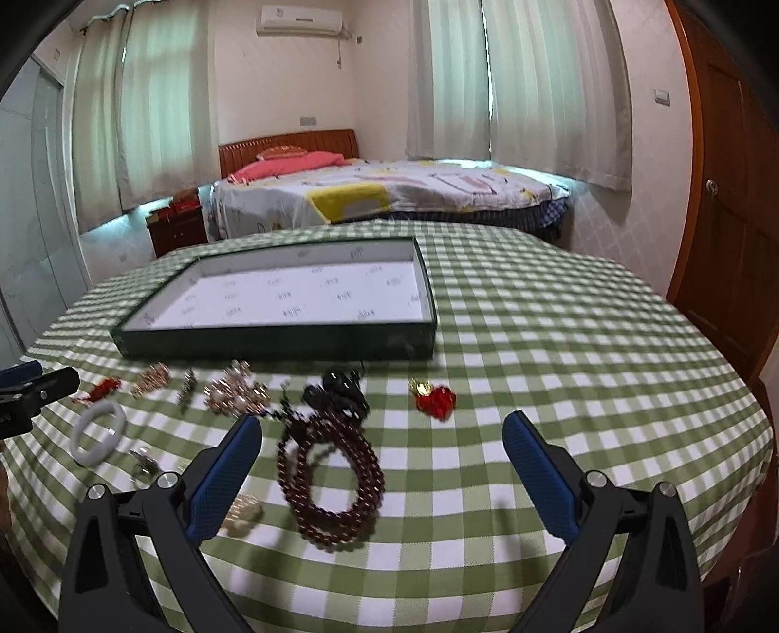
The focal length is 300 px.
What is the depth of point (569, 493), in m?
0.06
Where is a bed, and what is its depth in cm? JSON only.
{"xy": [390, 195], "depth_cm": 72.9}
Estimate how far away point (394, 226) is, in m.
0.62
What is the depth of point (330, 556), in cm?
10.7
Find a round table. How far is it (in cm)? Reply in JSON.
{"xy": [584, 370], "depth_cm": 19.9}
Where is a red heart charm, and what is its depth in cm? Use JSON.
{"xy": [436, 397], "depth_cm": 17.9}
